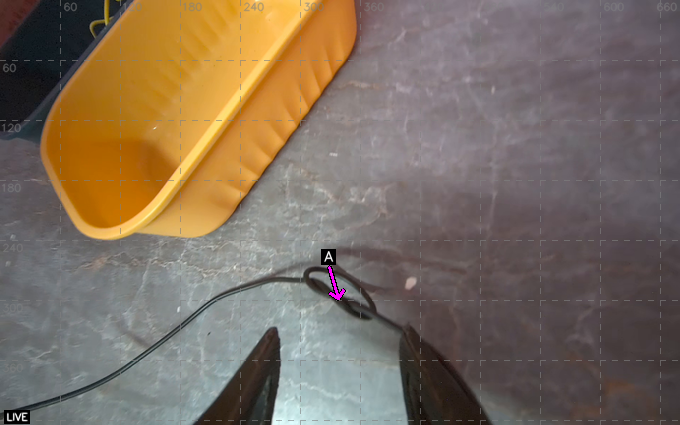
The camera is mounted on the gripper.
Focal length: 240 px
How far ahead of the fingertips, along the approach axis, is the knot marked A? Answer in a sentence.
Along where the gripper points, the separation between its tips and the knot marked A is 1.9 inches.
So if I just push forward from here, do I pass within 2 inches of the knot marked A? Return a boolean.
True
